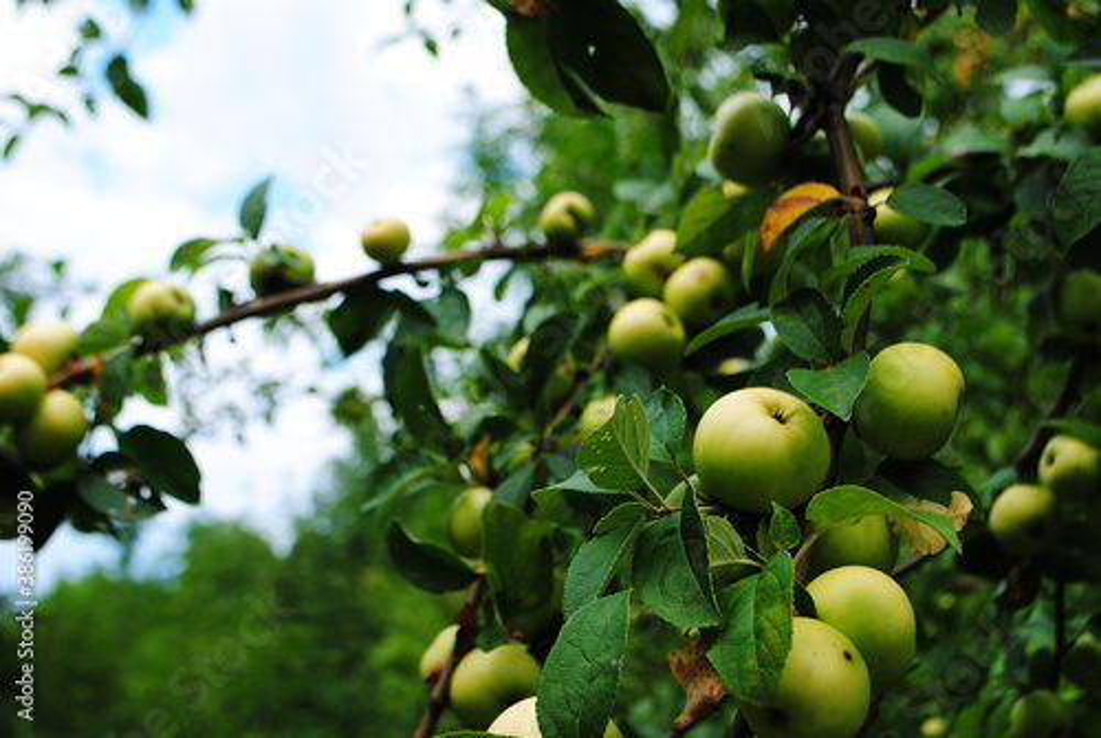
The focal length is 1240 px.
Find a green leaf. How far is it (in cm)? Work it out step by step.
Position in the image: (870, 505)
Opposite edges: (811, 501), (954, 527)
Size in pixels = √((954 - 811)² + (527 - 501)²) = 145 px
Real size ≈ 5.7 cm
Depth = focal length · real size / size in pixels = 1240 · 5.7 / 145 = 48.7 cm
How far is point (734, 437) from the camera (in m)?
0.527
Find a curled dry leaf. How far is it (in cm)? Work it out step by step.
Position in the image: (928, 534)
Opposite edges: (901, 543), (969, 501)
Size in pixels = √((969 - 901)² + (543 - 501)²) = 80 px
Real size ≈ 3.5 cm
Depth = focal length · real size / size in pixels = 1240 · 3.5 / 80 = 54.2 cm
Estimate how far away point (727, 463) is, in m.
0.529
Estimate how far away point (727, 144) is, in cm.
71.7
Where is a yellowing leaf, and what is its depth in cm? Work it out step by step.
Position in the image: (793, 210)
Opposite edges: (760, 234), (831, 186)
Size in pixels = √((831 - 760)² + (234 - 186)²) = 86 px
Real size ≈ 4.3 cm
Depth = focal length · real size / size in pixels = 1240 · 4.3 / 86 = 62.0 cm
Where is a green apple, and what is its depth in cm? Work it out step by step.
Position in the image: (760, 450)
Opposite edges: (692, 446), (829, 454)
Size in pixels = √((829 - 692)² + (454 - 446)²) = 137 px
Real size ≈ 5.8 cm
Depth = focal length · real size / size in pixels = 1240 · 5.8 / 137 = 52.5 cm
